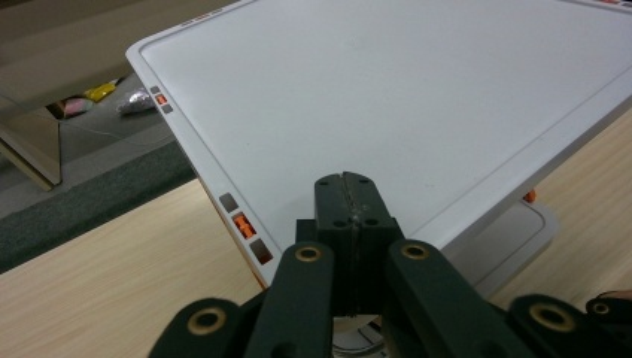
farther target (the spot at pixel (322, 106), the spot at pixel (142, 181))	spot at pixel (142, 181)
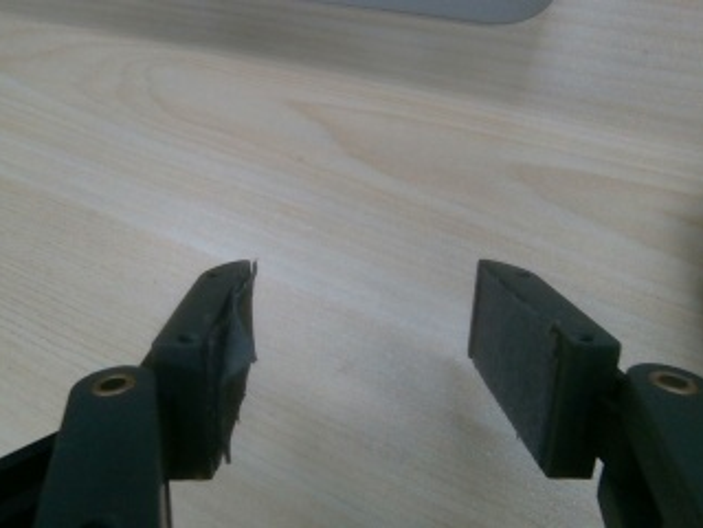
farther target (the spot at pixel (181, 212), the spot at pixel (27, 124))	spot at pixel (27, 124)
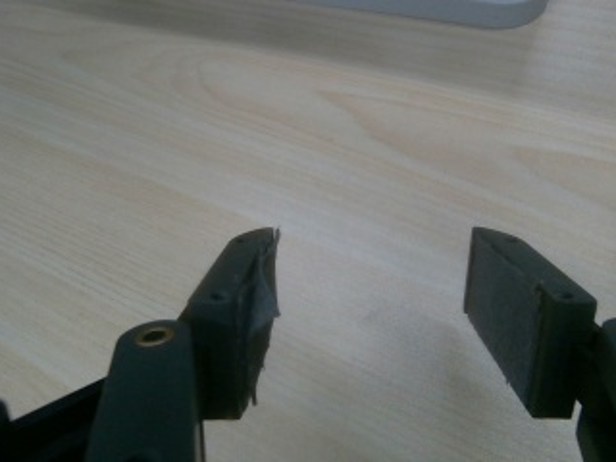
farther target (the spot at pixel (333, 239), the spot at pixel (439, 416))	spot at pixel (333, 239)
